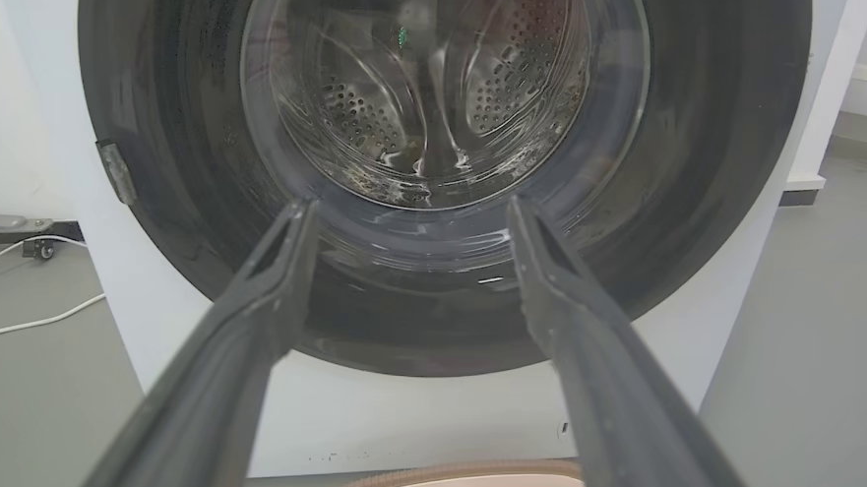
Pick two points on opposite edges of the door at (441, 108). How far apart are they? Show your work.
True span ≈ 49.2 cm
Edges: (88, 108), (796, 108)
Span in pixels = 796 - 88 = 708 px
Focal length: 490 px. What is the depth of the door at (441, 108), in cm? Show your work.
Distance = focal length · true span / span in pixels = 490 · 49.2 / 708 = 34.1 cm
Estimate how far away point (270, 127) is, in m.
0.393
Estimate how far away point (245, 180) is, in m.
0.385
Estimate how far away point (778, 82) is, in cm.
32.8
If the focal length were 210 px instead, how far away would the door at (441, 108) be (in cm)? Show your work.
Distance = focal length · true span / span in pixels = 210 · 49.2 / 708 = 14.6 cm
